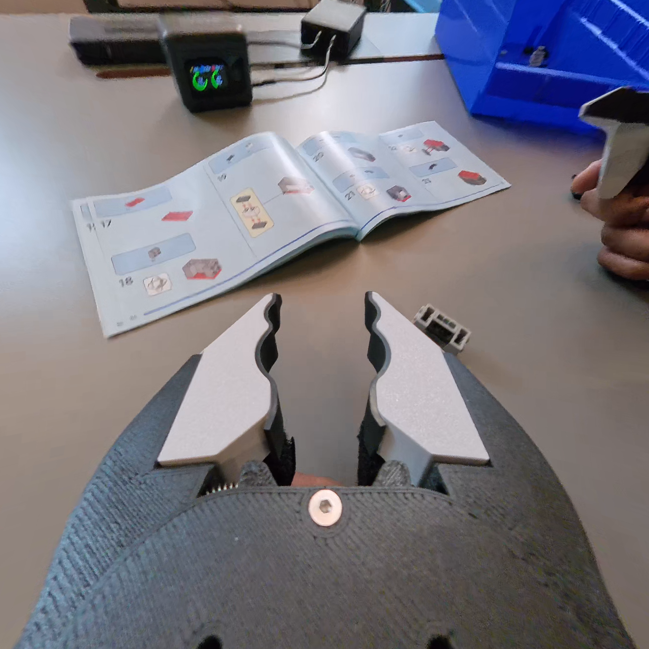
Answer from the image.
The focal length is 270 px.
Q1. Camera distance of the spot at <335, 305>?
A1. Around 0.196 m

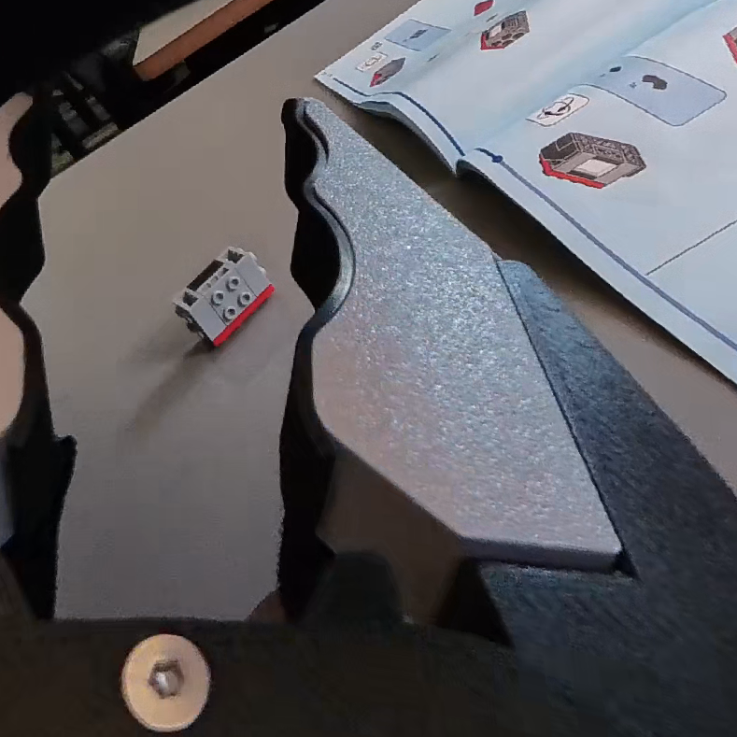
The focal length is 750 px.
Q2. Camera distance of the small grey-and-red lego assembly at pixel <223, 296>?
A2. Around 0.281 m

